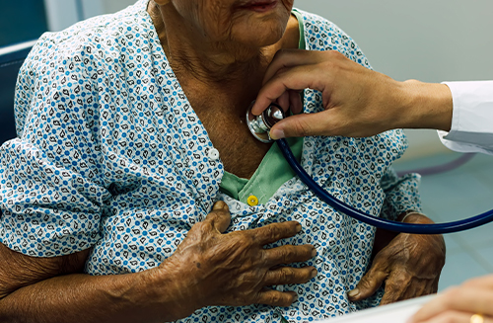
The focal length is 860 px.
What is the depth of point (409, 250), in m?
1.004
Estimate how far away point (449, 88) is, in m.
0.987
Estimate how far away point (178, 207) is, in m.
0.906
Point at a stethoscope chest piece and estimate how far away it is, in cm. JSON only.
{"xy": [264, 121], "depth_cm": 93.5}
